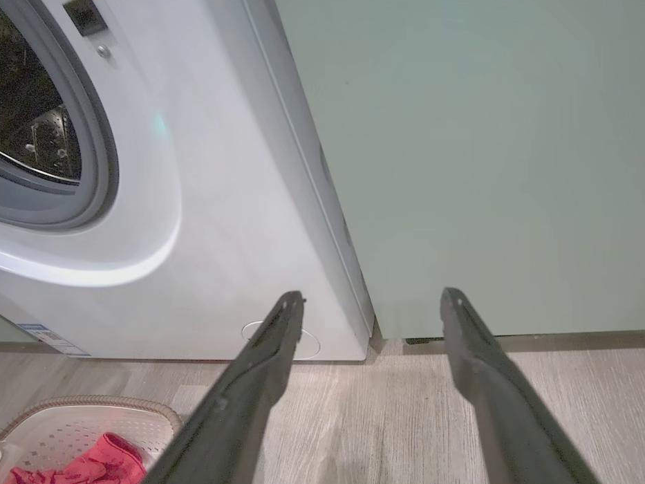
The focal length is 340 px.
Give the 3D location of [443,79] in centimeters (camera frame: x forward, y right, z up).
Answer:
(20.8, 7.7, 10.3)

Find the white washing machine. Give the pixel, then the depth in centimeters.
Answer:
(203, 238), 35.6 centimeters

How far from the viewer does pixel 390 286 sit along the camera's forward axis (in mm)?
364

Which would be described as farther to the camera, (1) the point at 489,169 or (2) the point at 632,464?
(2) the point at 632,464

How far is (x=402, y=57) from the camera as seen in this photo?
0.671 ft

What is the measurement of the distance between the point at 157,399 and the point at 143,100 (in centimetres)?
51.8

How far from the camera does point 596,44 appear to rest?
17.5 centimetres

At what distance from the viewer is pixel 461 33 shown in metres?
0.19

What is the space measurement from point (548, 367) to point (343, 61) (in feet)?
1.53

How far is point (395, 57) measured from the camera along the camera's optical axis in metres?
0.20

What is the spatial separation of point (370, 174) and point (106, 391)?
2.166ft

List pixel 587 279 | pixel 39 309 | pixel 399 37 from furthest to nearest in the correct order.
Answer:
1. pixel 39 309
2. pixel 587 279
3. pixel 399 37

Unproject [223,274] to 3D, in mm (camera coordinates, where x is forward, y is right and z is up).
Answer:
(394, -108, -37)

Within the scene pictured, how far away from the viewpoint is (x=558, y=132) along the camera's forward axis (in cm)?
21.5

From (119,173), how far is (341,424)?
0.40 m

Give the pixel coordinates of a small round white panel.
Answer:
(307, 344)

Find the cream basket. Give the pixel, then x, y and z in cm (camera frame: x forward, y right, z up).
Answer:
(66, 418), at (46.7, -33.0, -22.9)

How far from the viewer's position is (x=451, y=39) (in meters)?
0.19

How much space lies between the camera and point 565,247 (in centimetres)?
28.2

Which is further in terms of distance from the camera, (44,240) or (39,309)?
(39,309)
